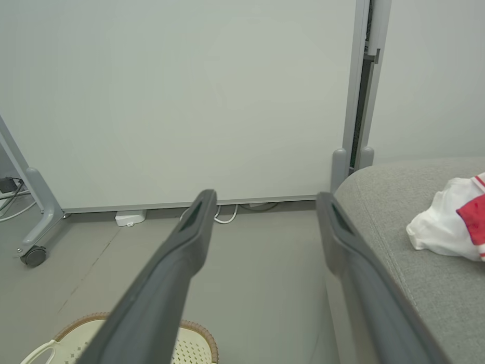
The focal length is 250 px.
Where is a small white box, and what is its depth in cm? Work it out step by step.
Location: (128, 217)
Edge pixels: (115, 219), (145, 217)
Size in pixels = sqrt((145 - 115)^2 + (219 - 217)^2) = 30 px
Physical size ≈ 9.8 cm
Distance from the camera = focal length * physical size / size in pixels = 250 * 9.8 / 30 = 81.7 cm
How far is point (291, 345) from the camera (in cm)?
53.0
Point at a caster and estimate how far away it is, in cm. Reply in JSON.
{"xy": [33, 258], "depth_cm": 73.5}
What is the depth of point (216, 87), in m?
0.646
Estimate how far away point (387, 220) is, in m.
0.331
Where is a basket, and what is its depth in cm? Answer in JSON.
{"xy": [195, 359], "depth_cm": 44.8}
